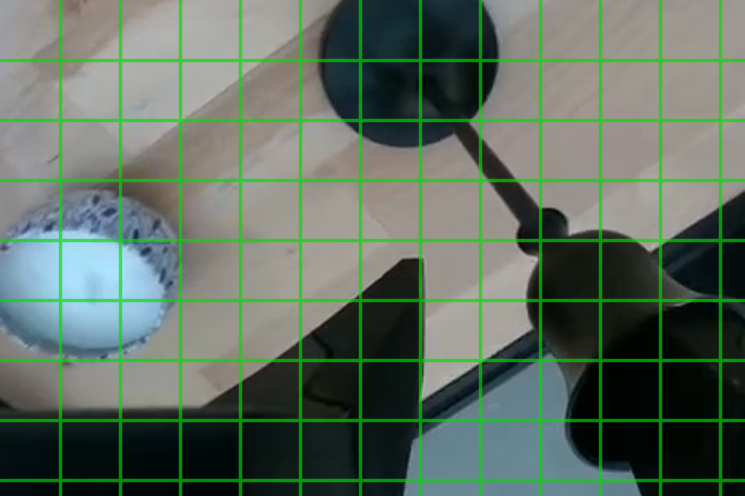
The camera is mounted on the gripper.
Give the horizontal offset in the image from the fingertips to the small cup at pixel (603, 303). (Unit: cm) Right: 1.1 cm.
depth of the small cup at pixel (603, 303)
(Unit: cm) 7.9 cm.
